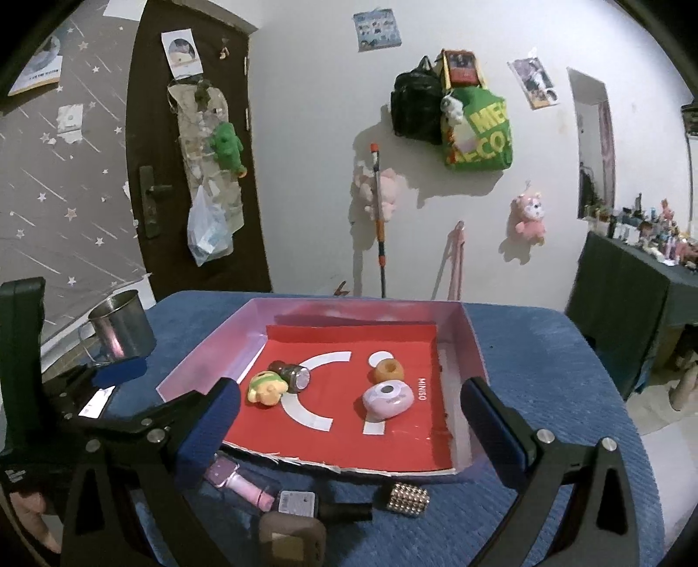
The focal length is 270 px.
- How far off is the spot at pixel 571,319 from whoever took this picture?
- about 118.0cm
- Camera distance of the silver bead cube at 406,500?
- about 16.0cm
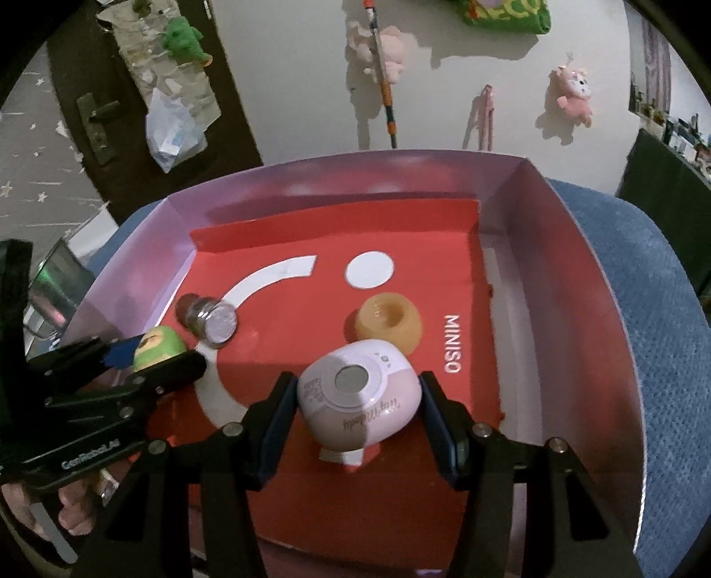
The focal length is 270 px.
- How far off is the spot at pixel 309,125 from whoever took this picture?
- about 101.6cm
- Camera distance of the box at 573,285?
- about 8.8cm
